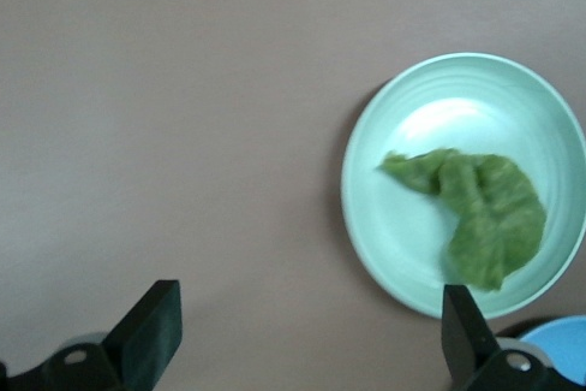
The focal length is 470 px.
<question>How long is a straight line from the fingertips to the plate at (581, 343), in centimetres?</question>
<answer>30.7 centimetres</answer>
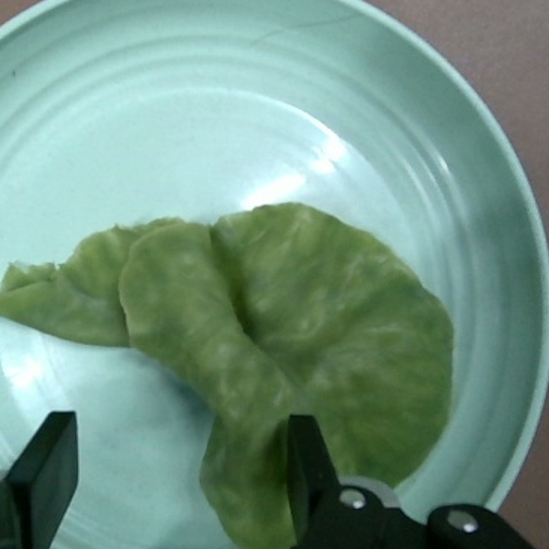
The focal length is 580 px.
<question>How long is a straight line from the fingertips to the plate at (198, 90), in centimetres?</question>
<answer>11.3 centimetres</answer>
